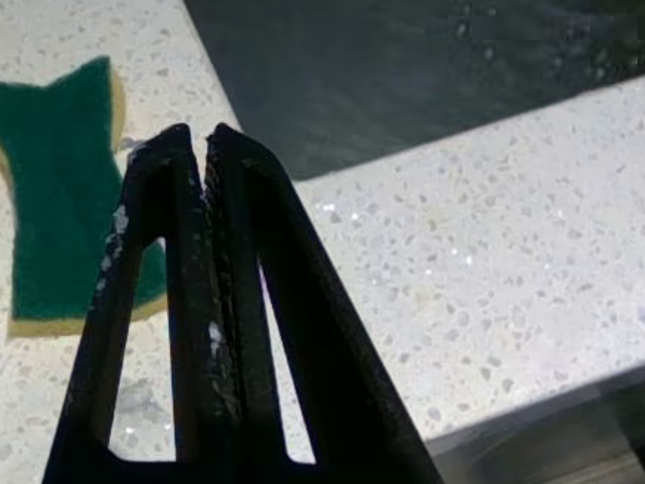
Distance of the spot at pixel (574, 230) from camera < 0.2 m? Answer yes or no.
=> No
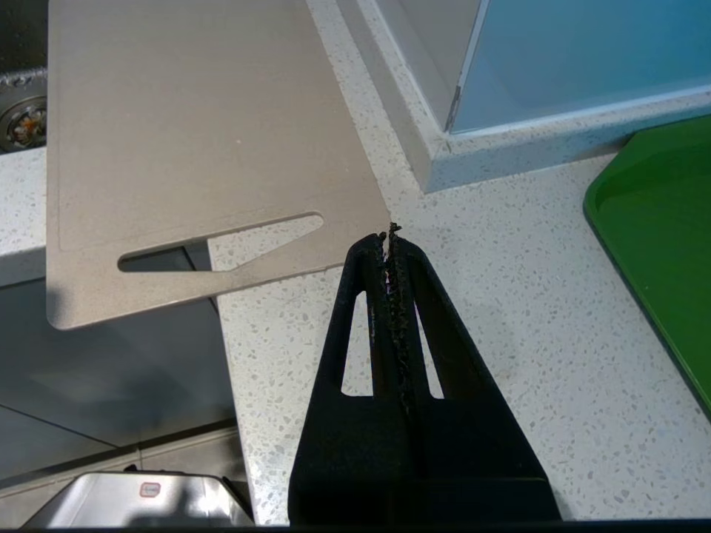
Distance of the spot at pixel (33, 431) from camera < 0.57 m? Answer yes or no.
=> No
